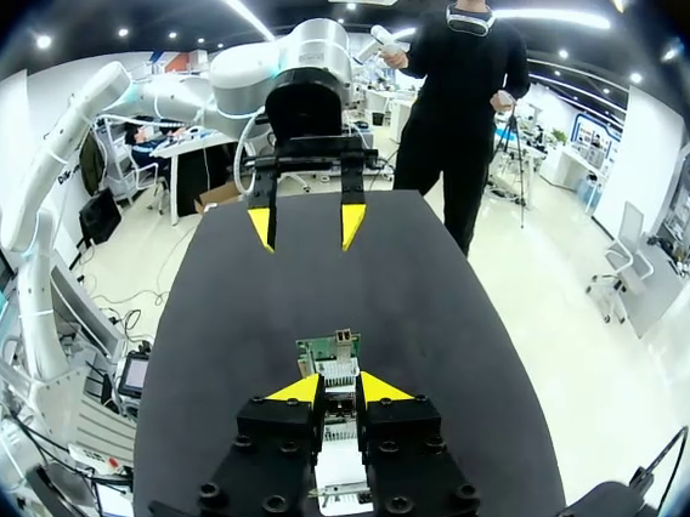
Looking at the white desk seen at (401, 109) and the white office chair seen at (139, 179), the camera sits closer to the white office chair.
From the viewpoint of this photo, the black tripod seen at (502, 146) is 1797 mm away.
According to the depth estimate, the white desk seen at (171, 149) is 1589 mm from the camera.
